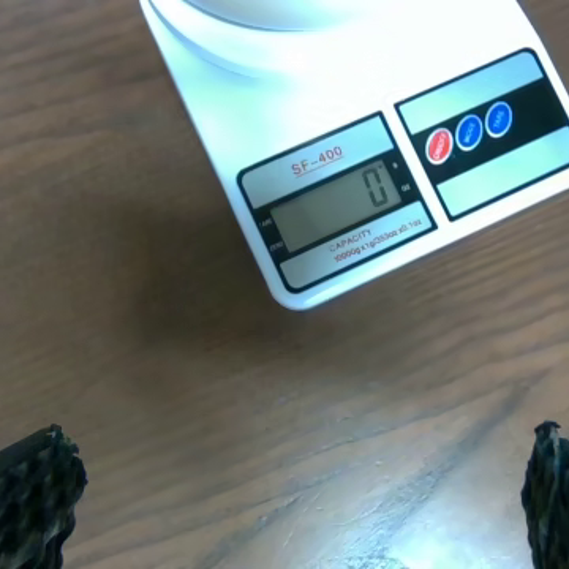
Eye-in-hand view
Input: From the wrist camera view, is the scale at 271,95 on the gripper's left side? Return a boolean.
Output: true
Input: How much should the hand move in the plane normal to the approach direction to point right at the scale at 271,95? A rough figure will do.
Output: left by 0.02 m / up by 0.05 m
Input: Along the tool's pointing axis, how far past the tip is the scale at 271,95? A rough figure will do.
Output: 0.16 m
